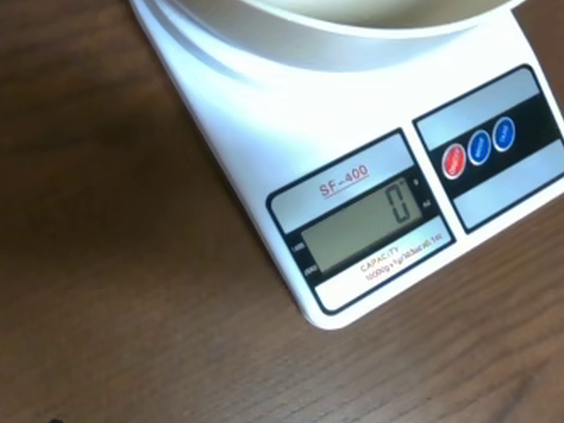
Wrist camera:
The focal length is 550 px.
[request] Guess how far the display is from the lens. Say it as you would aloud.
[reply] twenty-three centimetres
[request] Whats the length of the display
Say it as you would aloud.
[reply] five centimetres
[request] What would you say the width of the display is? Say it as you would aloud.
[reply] two centimetres
